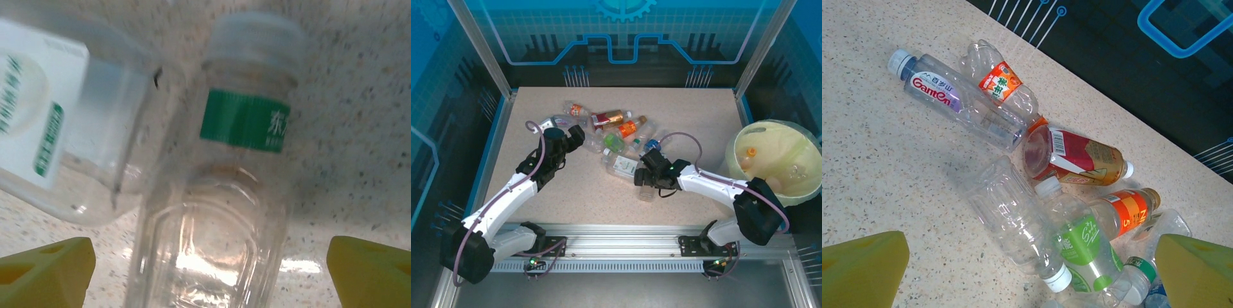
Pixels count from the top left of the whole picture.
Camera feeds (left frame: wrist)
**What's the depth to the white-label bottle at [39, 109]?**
10.4 centimetres

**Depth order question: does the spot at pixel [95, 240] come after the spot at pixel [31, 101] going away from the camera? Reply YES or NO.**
YES

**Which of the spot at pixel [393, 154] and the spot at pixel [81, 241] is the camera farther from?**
the spot at pixel [393, 154]

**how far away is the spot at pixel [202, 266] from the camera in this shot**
14.6 centimetres

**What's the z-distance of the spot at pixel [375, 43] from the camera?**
12.0 centimetres

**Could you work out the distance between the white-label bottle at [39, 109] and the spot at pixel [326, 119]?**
13.3 centimetres

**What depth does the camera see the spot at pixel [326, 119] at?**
12.8 centimetres

